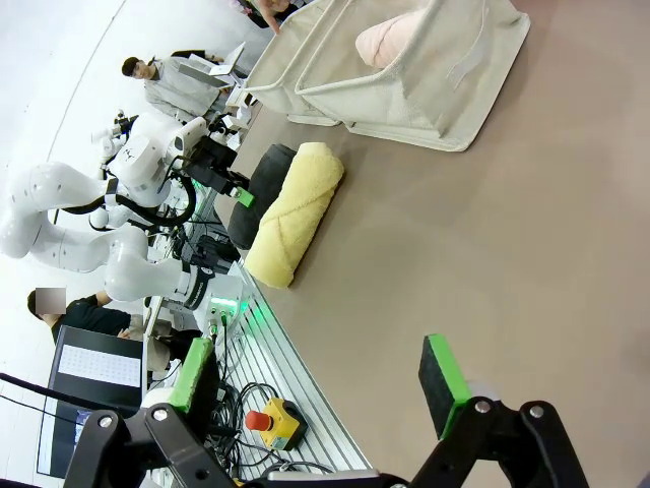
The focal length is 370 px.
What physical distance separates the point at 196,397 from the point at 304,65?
1.833 feet

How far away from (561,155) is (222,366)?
3.184 feet

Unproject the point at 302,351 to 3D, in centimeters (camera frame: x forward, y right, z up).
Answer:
(48.4, -3.2, -13.5)

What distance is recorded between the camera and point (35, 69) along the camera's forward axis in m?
3.292

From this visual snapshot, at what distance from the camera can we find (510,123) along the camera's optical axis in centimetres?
33.1

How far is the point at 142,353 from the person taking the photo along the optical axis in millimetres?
1229

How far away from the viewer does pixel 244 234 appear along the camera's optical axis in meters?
0.667

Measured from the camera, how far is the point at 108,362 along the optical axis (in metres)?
1.097

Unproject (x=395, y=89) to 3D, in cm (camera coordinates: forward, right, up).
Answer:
(32.1, 6.5, 15.1)

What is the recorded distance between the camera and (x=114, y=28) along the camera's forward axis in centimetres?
355.4

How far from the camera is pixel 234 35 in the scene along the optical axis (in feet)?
13.674

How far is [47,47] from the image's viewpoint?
3239mm

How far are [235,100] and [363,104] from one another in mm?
2107

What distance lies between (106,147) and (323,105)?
63.90 inches

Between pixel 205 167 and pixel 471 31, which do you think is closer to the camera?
pixel 471 31

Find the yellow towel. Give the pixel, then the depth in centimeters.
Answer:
(295, 214), 52.7 centimeters

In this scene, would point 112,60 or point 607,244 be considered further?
point 112,60

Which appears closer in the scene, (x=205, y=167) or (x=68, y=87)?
(x=205, y=167)
